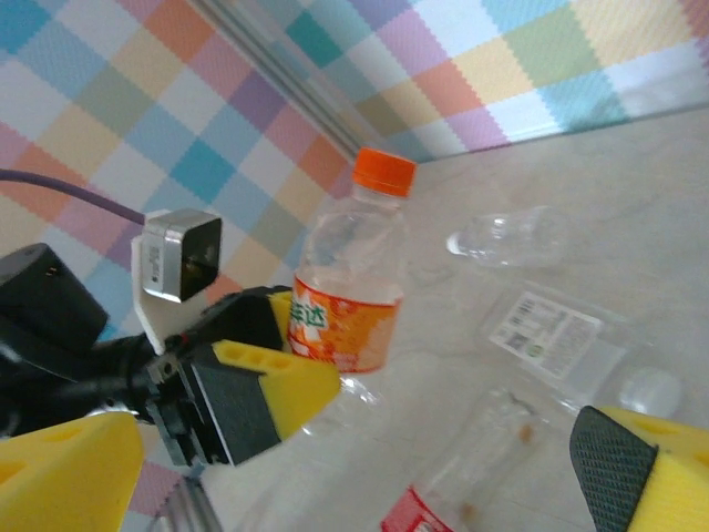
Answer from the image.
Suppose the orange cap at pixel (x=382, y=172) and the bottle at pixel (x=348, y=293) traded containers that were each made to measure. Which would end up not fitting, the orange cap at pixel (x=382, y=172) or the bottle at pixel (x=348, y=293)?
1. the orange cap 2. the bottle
2

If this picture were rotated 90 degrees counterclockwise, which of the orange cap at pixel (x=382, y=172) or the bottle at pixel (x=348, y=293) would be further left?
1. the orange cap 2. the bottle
1

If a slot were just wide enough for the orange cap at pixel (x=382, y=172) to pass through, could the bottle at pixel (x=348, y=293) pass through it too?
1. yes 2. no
2

